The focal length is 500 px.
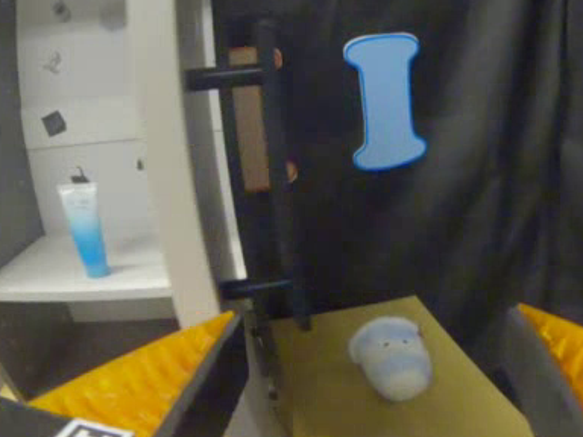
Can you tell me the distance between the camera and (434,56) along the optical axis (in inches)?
38.86

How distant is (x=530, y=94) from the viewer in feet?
3.394

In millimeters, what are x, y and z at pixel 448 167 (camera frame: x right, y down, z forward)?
(354, -126, 1080)

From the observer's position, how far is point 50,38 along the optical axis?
2.423 feet

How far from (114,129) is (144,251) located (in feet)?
0.823

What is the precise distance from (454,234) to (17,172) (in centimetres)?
93.9

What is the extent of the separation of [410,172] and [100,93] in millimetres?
673

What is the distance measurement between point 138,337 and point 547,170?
100.7 cm

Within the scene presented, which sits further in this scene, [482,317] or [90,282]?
[482,317]

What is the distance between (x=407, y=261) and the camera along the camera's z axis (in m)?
1.150

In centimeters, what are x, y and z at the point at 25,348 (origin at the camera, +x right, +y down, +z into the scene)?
(-41.2, 24.5, 66.6)

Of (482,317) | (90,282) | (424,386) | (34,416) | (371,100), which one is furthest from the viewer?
(482,317)

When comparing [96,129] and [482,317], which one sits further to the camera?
[482,317]

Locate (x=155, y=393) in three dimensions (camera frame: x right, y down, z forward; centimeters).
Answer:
(-3.5, 5.1, 11.4)

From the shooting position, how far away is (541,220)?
3.832 ft

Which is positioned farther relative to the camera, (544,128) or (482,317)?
(482,317)

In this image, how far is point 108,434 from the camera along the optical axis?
3.45 inches

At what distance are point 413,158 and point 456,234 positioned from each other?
24.6 cm

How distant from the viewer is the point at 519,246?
1.190 m

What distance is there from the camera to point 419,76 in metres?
1.001

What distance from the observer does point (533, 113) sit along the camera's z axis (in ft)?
3.431

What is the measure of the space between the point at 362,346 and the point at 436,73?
0.671 meters

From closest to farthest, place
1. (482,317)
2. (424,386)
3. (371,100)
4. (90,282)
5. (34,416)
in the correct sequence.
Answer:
(34,416)
(90,282)
(424,386)
(371,100)
(482,317)
